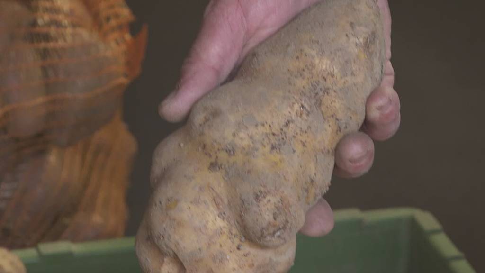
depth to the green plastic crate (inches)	37.0
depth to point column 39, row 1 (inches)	35.6
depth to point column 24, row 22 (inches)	35.6
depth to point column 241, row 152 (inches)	26.9
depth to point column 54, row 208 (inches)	39.9
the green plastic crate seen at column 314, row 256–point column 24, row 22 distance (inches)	13.6
